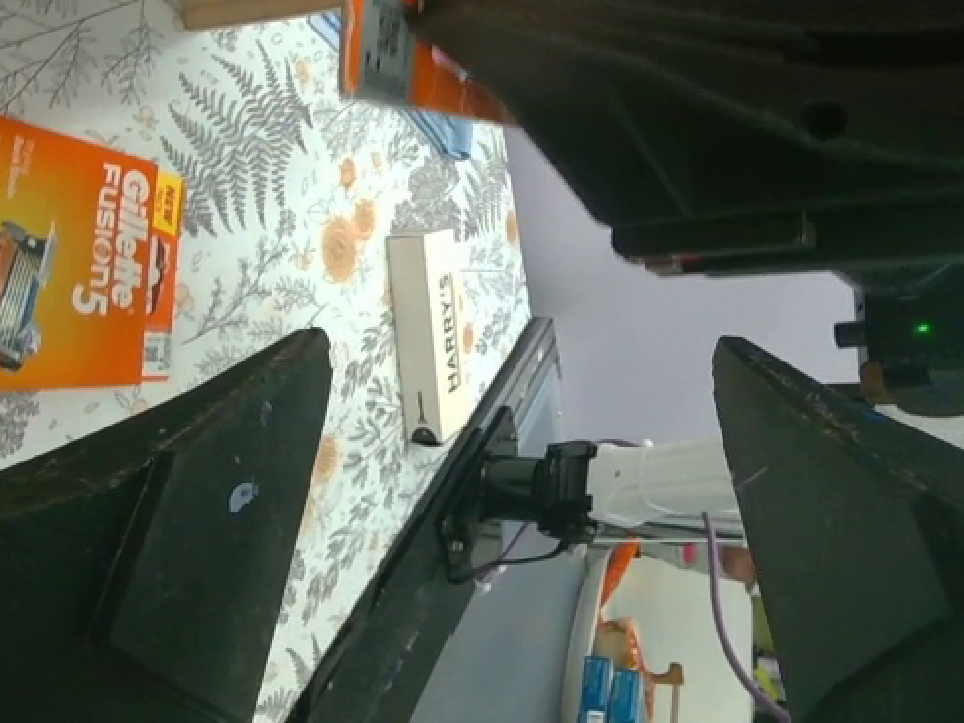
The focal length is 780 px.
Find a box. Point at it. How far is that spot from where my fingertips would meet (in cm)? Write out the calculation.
Where the fingertips would meet: pixel (519, 351), depth ≈ 14.9 cm
Box: pixel (44, 231), depth ≈ 29.2 cm
Ahead = object depth − fingertip depth = 29.2 − 14.9 = 14.3 cm
Right of the fingertips ≈ -18.3 cm
Down from the fingertips ≈ -2.8 cm
Distance = √(ahead² + right² + down²) = √(14.3² + (-18.3)² + (-2.8)²) = 23.4 cm
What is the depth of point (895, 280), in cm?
23.5
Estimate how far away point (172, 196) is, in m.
0.364
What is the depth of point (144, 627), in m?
0.079
